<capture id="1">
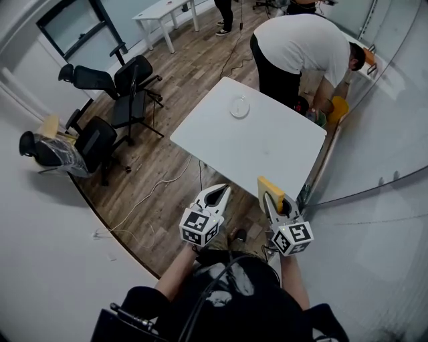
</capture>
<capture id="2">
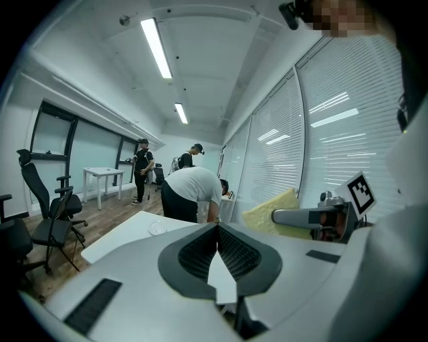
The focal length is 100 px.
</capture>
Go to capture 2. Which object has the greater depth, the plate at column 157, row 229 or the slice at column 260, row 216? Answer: The plate is farther.
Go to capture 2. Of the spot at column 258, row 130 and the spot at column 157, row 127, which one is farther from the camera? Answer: the spot at column 157, row 127
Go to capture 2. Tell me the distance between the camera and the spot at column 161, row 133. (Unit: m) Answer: Looks like 4.41 m.
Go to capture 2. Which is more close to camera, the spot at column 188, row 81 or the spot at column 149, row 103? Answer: The spot at column 188, row 81.
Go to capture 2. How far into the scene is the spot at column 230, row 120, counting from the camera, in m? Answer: 3.62 m or so.
